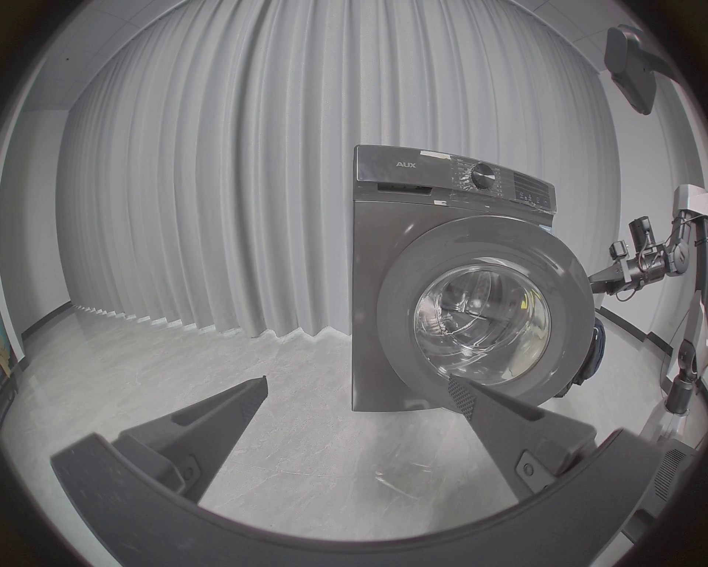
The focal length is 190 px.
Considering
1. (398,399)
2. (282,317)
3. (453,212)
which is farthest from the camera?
(282,317)

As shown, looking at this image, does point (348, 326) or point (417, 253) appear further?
point (348, 326)

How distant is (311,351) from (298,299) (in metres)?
0.295

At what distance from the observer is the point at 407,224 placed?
0.408 meters

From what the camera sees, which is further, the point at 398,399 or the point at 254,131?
the point at 254,131

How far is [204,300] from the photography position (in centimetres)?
102.5

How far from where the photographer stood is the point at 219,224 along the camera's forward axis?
0.904 m

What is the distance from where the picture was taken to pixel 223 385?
0.703 meters

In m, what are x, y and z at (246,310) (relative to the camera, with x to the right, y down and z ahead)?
(-0.612, 0.155, 1.005)

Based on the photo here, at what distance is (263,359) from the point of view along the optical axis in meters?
0.898

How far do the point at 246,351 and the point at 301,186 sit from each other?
0.908m

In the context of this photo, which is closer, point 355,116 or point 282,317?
point 355,116

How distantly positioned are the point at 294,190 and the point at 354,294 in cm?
67.1

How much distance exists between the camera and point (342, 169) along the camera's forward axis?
81.1 cm

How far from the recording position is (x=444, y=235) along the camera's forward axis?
40.7cm

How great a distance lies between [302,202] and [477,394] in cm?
94.4

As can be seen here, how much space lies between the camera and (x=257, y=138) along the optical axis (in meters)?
0.731

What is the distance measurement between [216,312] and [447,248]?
123.9 centimetres

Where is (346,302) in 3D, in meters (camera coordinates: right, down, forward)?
(-0.036, 0.107, 1.028)

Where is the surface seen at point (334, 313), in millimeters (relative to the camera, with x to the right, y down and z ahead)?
(-110, 172, 1085)

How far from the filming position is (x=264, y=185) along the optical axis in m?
0.819

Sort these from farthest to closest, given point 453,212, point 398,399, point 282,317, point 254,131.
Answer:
1. point 282,317
2. point 254,131
3. point 398,399
4. point 453,212

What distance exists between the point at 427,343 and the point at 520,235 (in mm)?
400
